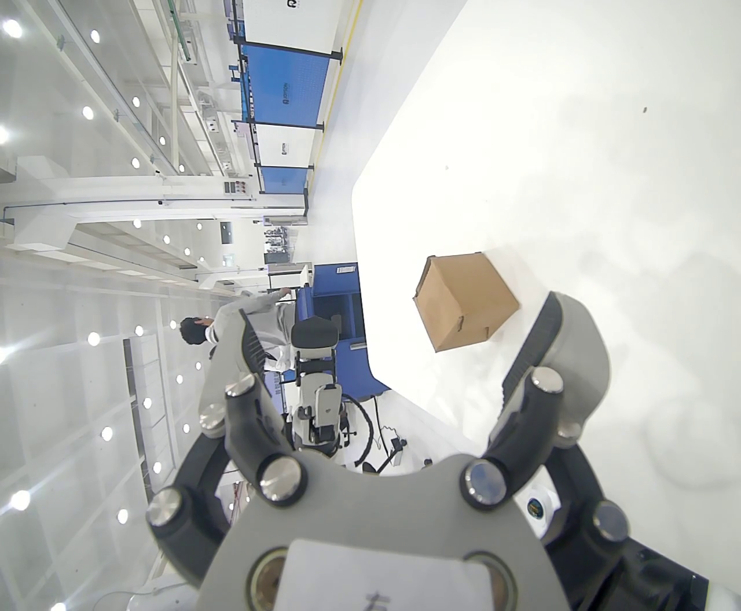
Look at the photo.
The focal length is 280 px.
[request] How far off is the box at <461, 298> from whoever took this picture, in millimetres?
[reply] About 309 millimetres from the camera.
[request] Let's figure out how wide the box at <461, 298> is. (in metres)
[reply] Somewhere near 0.108 metres.
